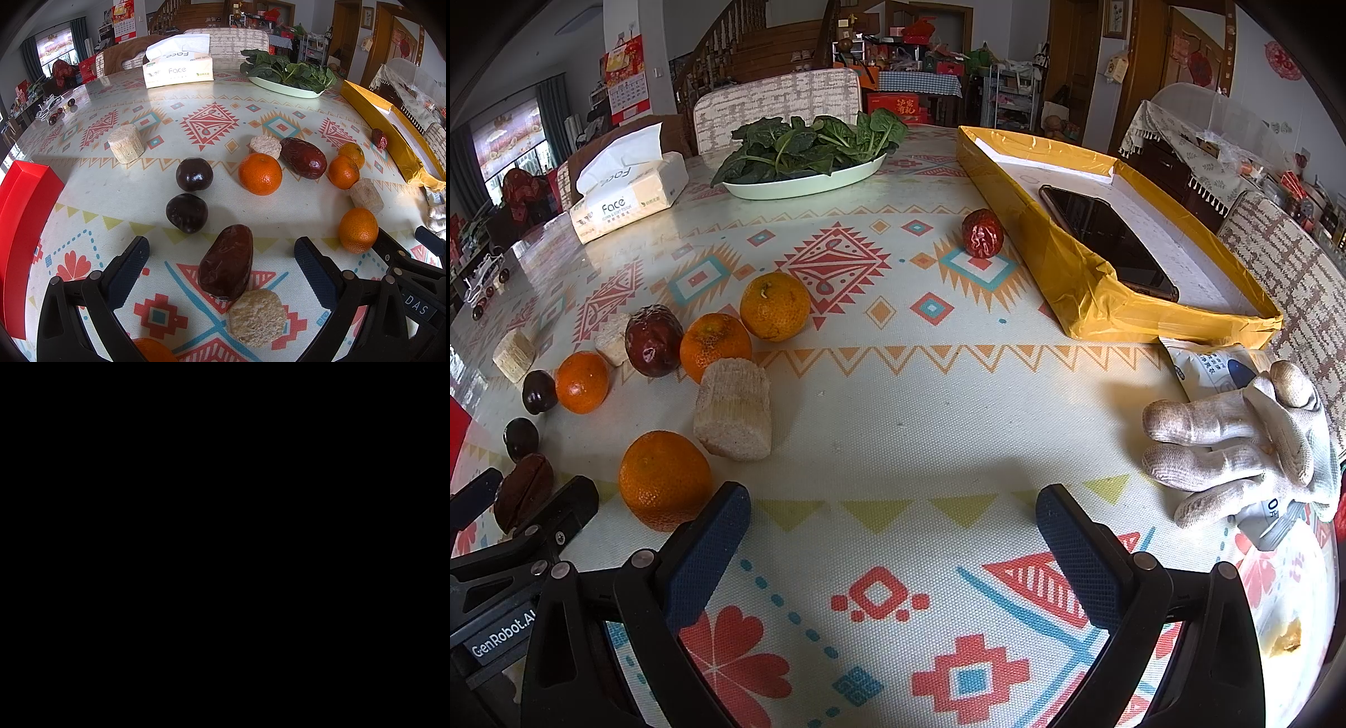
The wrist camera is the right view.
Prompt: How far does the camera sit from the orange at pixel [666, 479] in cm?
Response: ~8.9 centimeters.

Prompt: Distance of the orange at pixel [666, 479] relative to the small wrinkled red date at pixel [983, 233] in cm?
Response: ~19.8 centimeters.

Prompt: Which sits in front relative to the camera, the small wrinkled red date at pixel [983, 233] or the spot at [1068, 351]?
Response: The spot at [1068, 351].

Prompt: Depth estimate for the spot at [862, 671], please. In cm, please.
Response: ~8.0 centimeters.

